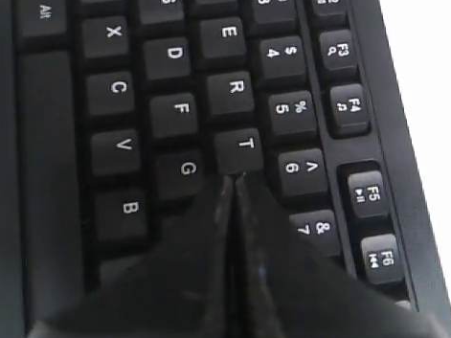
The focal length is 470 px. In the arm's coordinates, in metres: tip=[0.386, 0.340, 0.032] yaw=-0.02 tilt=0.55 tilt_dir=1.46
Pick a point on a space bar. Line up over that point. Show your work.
Space bar: pixel (52, 218)
Where the gripper would land: (226, 226)
Gap right in the image ≈ -0.052 m
Gap up in the image ≈ 0.002 m
Image right, in the arm's axes = (cos(yaw), sin(yaw)) = (cos(-0.02), sin(-0.02)) = (1.000, -0.020)
Image up, in the arm's axes = (-sin(yaw), cos(yaw)) = (0.020, 1.000)
Move = gap right * image right + gap up * image up = -0.052 * (1.000, -0.020) + 0.002 * (0.020, 1.000) = (-0.052, 0.003) m
Goal = tip + move = (0.386, 0.340) + (-0.052, 0.003) = (0.334, 0.343) m
Distance to move = sqrt((-0.052)^2 + 0.003^2) = 0.052 m
Already lined up (within 0.02 m)? 0.052 >= 0.02, so no
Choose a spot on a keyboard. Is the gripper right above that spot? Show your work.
Keyboard: pixel (165, 39)
Where the gripper would land: (226, 226)
Gap right in the image ≈ -0.020 m
Gap up in the image ≈ 0.060 m
Image right, in the arm's axes = (cos(yaw), sin(yaw)) = (cos(-0.02), sin(-0.02)) = (1.000, -0.020)
Image up, in the arm's axes = (-sin(yaw), cos(yaw)) = (0.020, 1.000)
Move = gap right * image right + gap up * image up = -0.020 * (1.000, -0.020) + 0.060 * (0.020, 1.000) = (-0.019, 0.060) m
Goal = tip + move = (0.386, 0.340) + (-0.019, 0.060) = (0.367, 0.400) m
Distance to move = sqrt((-0.019)^2 + 0.060^2) = 0.063 m
Lined up (within 0.02 m)? 0.063 >= 0.02, so no
